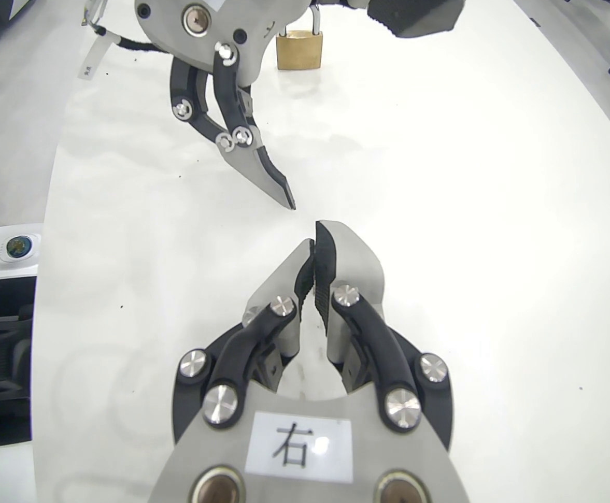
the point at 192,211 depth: 19.2 cm
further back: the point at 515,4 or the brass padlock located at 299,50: The point at 515,4
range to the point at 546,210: 20.3 cm
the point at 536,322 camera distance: 17.5 cm
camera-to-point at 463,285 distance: 18.1 cm
